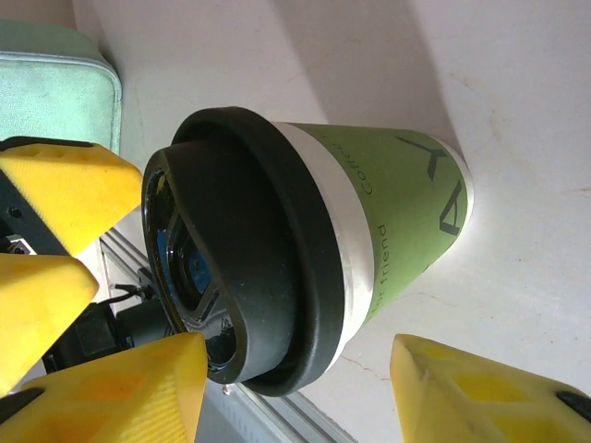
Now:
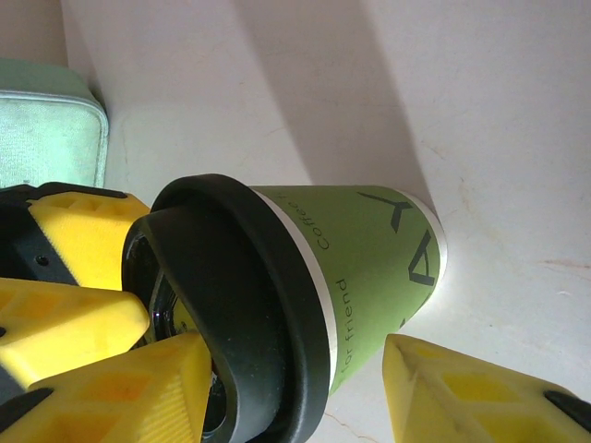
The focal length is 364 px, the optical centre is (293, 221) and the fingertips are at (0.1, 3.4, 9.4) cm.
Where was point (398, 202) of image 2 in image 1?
[433, 149]
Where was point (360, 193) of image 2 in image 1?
[398, 137]
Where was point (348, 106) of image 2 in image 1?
[371, 44]
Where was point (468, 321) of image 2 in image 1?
[496, 257]
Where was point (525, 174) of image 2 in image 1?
[562, 100]
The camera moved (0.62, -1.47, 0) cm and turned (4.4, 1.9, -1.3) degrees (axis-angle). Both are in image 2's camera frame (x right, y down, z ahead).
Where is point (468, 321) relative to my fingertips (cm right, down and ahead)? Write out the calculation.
Same point in image 1: (496, 257)
Lens distortion: small
Without the rotation = (496, 257) rotated by (-4.4, -1.9, 1.3) degrees = (481, 289)
Disparity in y = 289 - 321 = -32 px
Pixels from centre = 289 - 221 = 68 px
Depth = (focal length × move down - pixels from centre × move ahead) / disparity = (364 × (-1.47) - 68 × 0) / (-32) = (-535.08 - 0) / (-32) = -535.08 / (-32) = 16.7 cm
Right of the camera = (x - centre x) × depth / focal length = (468 - 293) × 16.7 / 364 = 8.0 cm
Down from the camera = (y - centre y) × depth / focal length = (321 - 221) × 16.7 / 364 = 4.6 cm
Offset = (right, down, depth) - fingertips = (8.0, 4.6, 16.7) - (0.1, 3.4, 9.4) = (7.9, 1.2, 7.3) cm
Between the fingers? no
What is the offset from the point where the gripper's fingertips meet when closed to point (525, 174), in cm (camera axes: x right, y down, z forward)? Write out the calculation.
Same point in image 1: (562, 100)
Lens distortion: small
Without the rotation = (562, 100) rotated by (-4.4, -1.9, 1.3) degrees = (541, 138)
Disparity in y = 138 - 174 = -36 px
Pixels from centre = 138 - 221 = -83 px
Depth = (focal length × move down - pixels from centre × move ahead) / disparity = (364 × (-1.47) - (-83) × 0) / (-36) = (-535.08 - 0) / (-36) = -535.08 / (-36) = 14.9 cm
Right of the camera = (x - centre x) × depth / focal length = (525 - 293) × 14.9 / 364 = 9.5 cm
Down from the camera = (y - centre y) × depth / focal length = (174 - 221) × 14.9 / 364 = -1.9 cm
Offset = (right, down, depth) - fingertips = (9.5, -1.9, 14.9) - (0.1, 3.4, 9.4) = (9.4, -5.3, 5.5) cm
Between the fingers? no
